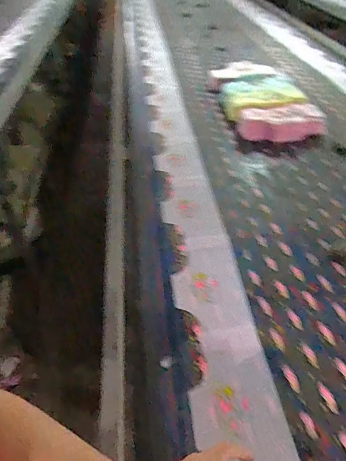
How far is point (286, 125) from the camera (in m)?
1.226
